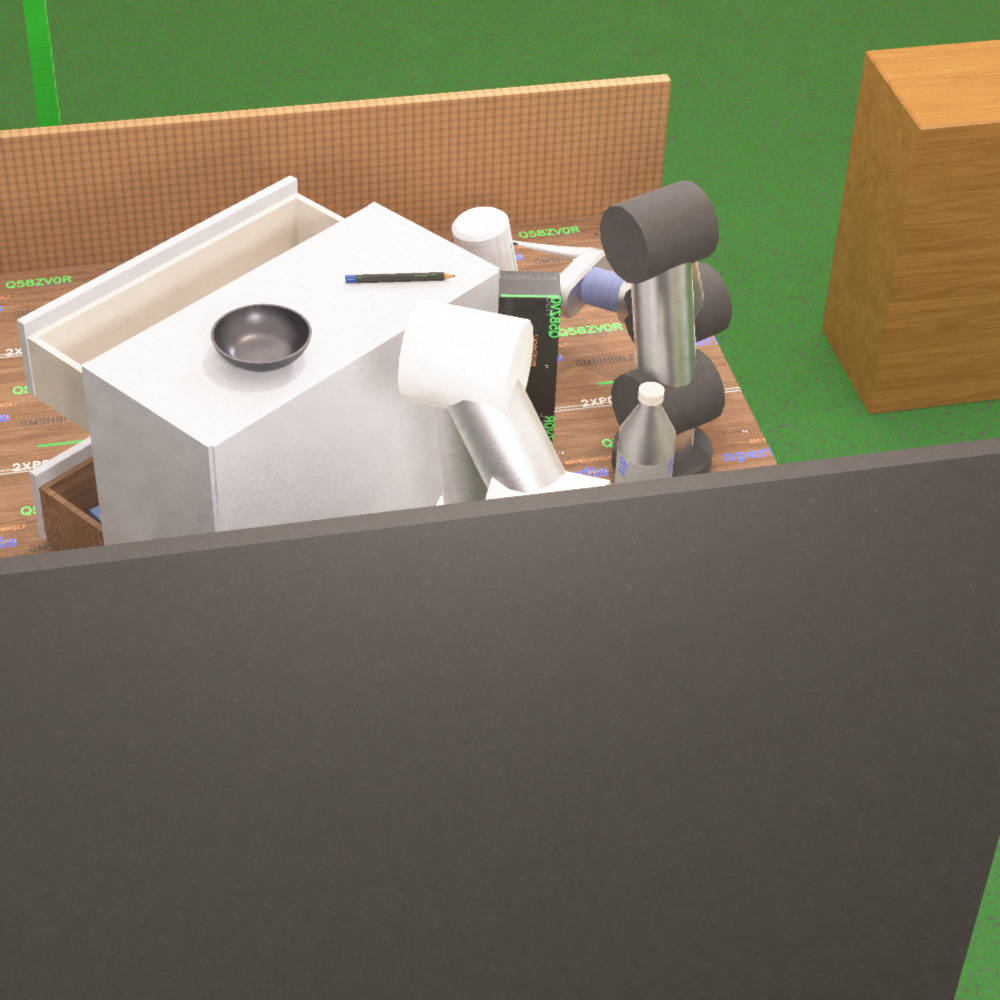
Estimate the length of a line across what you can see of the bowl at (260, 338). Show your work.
Physical size ≈ 10.6 cm
Edges: (211, 338), (310, 338)
Apparent size = 310 - 211 = 99 px
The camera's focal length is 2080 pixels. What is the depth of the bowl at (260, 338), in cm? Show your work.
Depth = focal length · physical size / apparent size = 2080 · 10.6 / 99 = 222.7 cm
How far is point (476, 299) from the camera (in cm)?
237.9
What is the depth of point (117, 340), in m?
2.423
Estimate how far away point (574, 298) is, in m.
2.771
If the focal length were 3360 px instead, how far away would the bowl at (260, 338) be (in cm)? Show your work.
Depth = focal length · physical size / apparent size = 3360 · 10.6 / 99 = 359.8 cm
